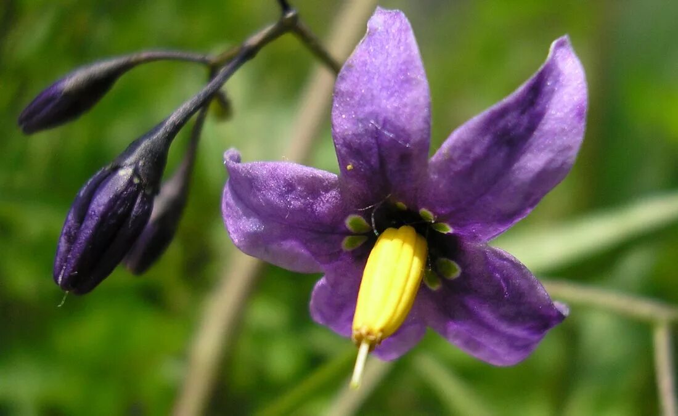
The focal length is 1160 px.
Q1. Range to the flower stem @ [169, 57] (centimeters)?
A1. 5.8

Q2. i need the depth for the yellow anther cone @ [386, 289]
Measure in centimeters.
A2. 4.9

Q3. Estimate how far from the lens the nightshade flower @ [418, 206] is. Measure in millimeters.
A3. 52

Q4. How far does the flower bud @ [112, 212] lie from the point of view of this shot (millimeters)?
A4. 51

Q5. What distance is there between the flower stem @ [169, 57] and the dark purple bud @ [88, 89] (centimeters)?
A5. 0.4

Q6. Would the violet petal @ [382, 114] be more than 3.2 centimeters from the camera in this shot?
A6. yes

